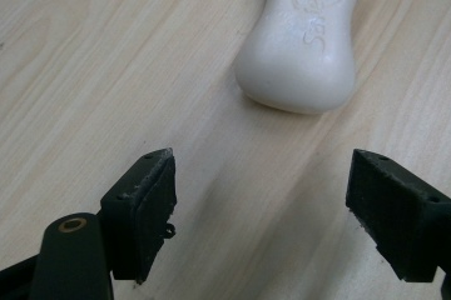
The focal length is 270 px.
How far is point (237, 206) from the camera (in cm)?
12.5
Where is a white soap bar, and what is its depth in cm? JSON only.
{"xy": [298, 53], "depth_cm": 10.6}
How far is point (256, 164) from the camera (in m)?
0.129
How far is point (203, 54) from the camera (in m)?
0.145
